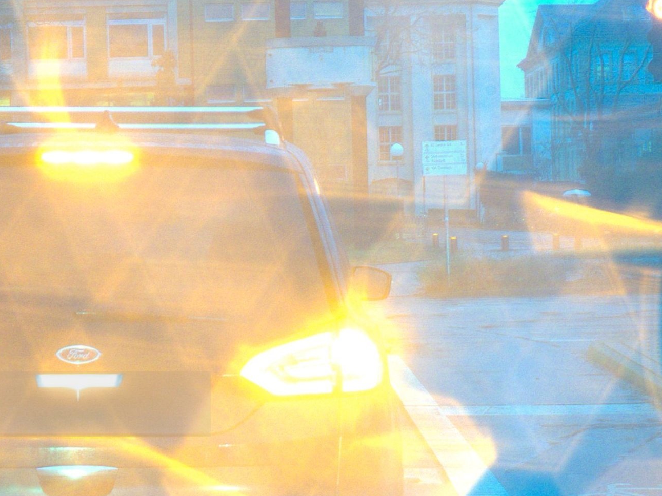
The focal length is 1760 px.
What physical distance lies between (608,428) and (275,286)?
8146 millimetres

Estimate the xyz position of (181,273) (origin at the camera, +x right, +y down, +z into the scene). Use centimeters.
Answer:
(-40, 7, 474)

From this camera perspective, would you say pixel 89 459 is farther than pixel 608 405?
No

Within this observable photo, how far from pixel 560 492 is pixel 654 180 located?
231 centimetres

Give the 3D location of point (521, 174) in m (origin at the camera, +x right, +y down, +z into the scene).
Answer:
(1.38, -0.53, 12.73)

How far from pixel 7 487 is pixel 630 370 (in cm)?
844

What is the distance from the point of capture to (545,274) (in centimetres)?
1272

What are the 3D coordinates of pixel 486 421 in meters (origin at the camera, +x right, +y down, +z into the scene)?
(1.12, 1.25, 12.74)

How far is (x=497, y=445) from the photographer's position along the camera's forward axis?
502 inches

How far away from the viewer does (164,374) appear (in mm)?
4716

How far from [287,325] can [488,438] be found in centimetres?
796

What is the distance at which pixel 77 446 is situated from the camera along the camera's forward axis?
15.4ft

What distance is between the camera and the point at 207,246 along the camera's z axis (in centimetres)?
476

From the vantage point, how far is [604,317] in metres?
12.7

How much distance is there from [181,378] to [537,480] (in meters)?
8.06

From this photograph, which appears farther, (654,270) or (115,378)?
(654,270)

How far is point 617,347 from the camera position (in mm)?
12654

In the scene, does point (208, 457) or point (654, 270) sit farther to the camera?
point (654, 270)

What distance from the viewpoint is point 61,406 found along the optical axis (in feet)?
15.5

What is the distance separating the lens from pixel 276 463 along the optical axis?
473 cm

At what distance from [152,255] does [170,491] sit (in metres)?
0.63
